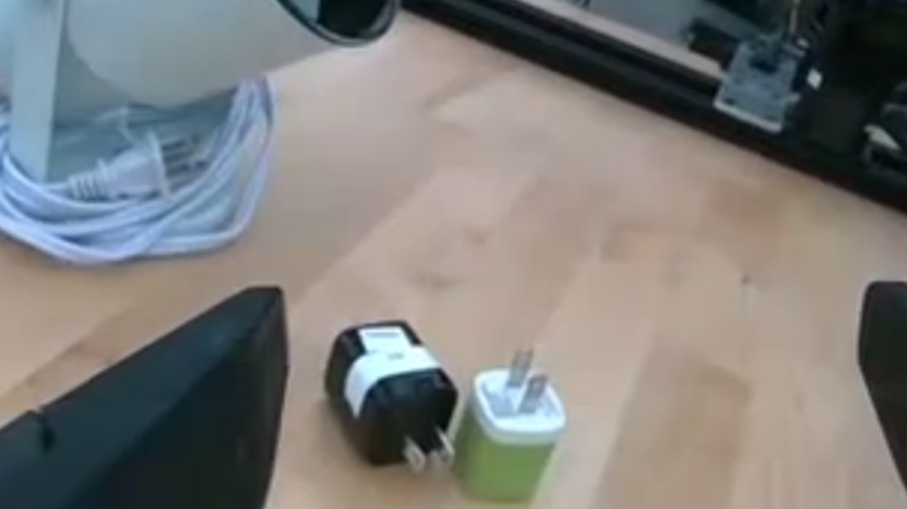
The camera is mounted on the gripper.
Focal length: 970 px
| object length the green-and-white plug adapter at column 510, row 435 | 0.047 m |
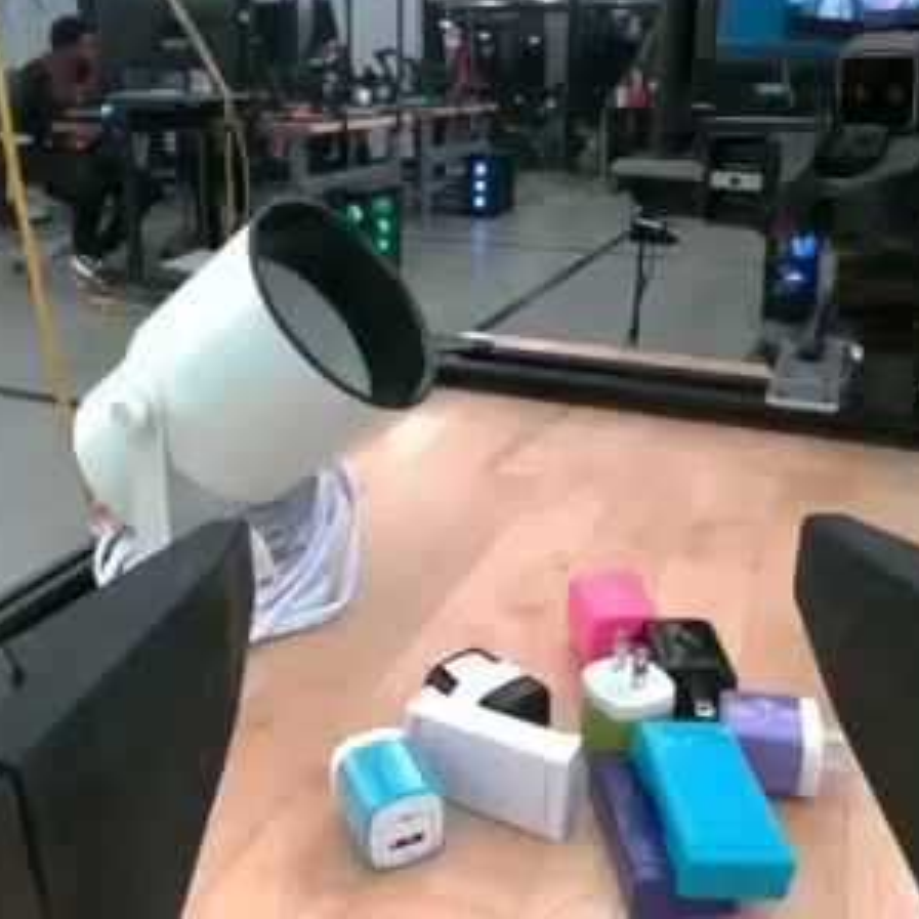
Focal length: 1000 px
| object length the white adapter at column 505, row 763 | 0.064 m |
